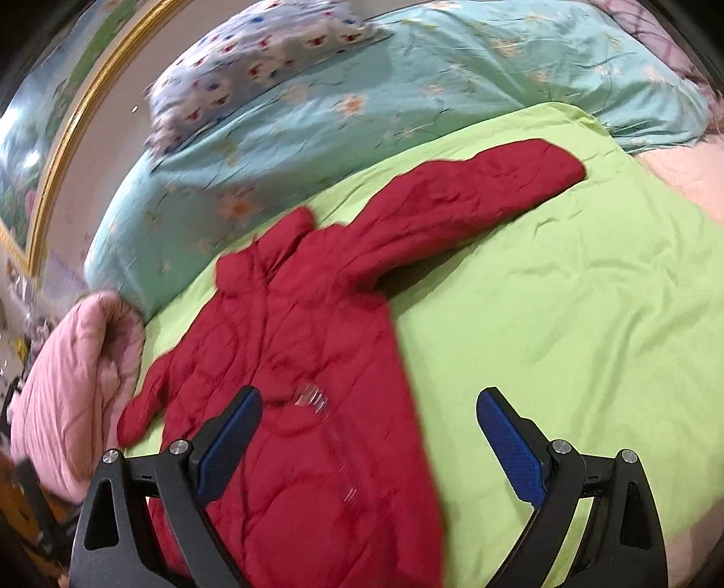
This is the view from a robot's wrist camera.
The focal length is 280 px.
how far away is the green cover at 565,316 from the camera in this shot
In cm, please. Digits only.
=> 21
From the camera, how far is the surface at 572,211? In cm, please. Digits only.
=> 26
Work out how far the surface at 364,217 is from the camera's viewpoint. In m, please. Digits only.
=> 0.34
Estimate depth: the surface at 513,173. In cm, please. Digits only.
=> 33
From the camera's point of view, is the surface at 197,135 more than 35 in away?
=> nope
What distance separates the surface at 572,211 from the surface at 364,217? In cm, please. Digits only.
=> 27
